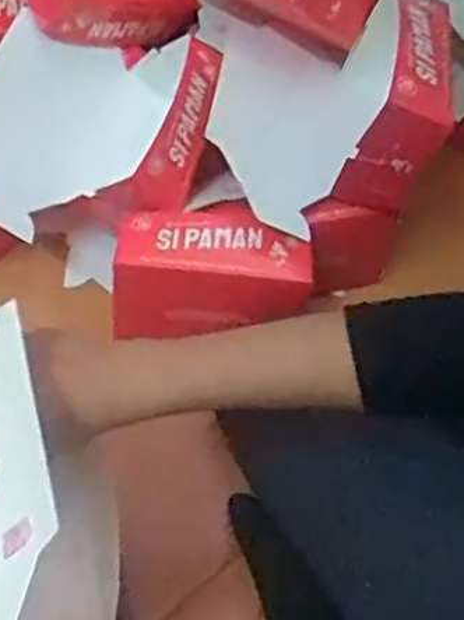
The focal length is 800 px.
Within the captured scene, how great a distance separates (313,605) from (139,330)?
26.9cm

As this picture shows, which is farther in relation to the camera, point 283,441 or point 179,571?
point 179,571

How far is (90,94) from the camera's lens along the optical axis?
0.850 m

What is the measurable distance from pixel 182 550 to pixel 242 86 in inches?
18.98

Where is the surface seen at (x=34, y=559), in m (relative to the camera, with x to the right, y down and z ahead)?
(-0.095, 0.118, 0.387)

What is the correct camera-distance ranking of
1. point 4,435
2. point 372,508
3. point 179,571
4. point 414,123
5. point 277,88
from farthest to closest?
point 277,88
point 179,571
point 414,123
point 372,508
point 4,435

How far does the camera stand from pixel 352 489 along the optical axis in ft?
1.902

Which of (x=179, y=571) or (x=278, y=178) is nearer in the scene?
(x=179, y=571)

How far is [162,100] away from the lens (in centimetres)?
86.3

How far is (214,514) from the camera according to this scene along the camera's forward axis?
2.546 feet

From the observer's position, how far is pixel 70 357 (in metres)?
0.474

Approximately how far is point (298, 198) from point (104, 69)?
27.6cm

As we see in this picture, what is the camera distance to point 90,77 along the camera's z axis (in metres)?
0.838

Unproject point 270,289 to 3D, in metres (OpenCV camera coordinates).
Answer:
(0.033, -0.019, 0.697)

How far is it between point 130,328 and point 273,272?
0.441ft

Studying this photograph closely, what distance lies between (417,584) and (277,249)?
0.290m

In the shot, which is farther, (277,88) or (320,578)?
(277,88)

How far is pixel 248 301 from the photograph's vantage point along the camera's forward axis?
70.4 centimetres

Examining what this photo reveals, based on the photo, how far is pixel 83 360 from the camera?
47.0cm

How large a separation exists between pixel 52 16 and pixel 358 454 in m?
0.521

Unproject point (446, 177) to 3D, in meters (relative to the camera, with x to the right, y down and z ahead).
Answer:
(0.232, -0.145, 0.872)

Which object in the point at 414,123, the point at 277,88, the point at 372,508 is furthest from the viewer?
the point at 277,88

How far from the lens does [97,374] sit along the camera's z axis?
0.467m
